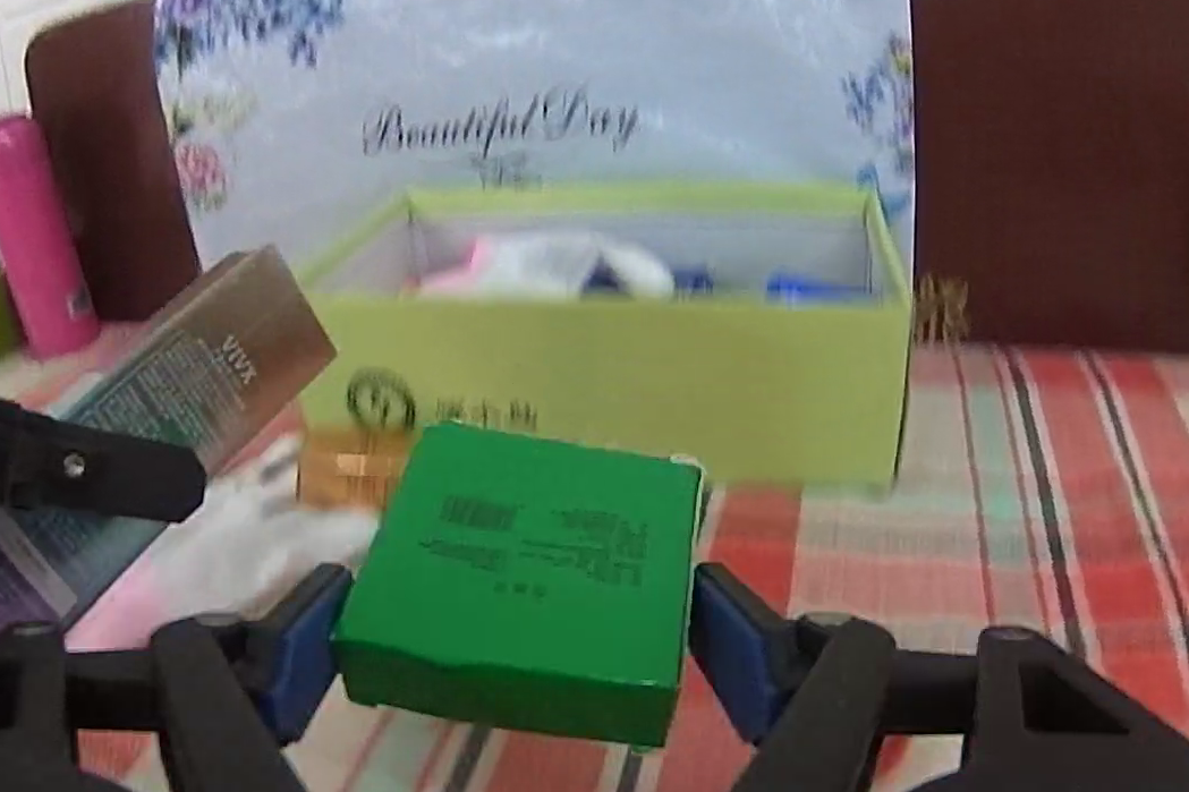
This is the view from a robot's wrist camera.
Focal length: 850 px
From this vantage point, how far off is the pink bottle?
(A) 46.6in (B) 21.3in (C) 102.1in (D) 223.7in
B
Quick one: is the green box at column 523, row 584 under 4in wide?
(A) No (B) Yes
B
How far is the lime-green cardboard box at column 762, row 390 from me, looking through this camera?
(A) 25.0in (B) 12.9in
B
